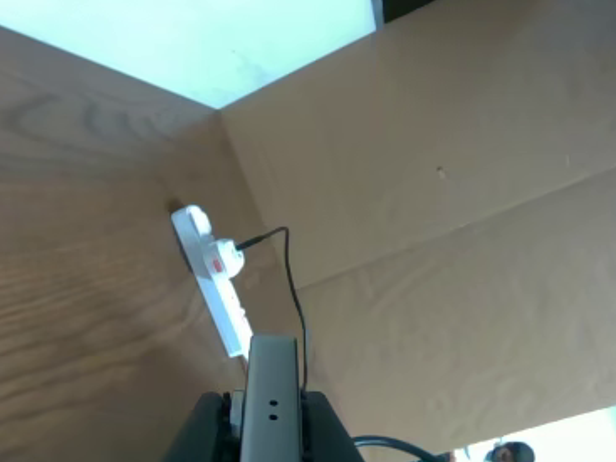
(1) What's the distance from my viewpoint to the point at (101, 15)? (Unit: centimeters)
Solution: 57.3cm
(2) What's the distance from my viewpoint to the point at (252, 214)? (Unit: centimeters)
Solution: 108.0cm
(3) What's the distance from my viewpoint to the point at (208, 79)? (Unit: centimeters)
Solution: 93.2cm
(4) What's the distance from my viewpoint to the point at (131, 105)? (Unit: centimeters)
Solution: 72.8cm
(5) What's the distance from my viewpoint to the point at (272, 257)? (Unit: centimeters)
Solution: 111.7cm
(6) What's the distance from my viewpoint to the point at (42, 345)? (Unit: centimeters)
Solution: 39.7cm
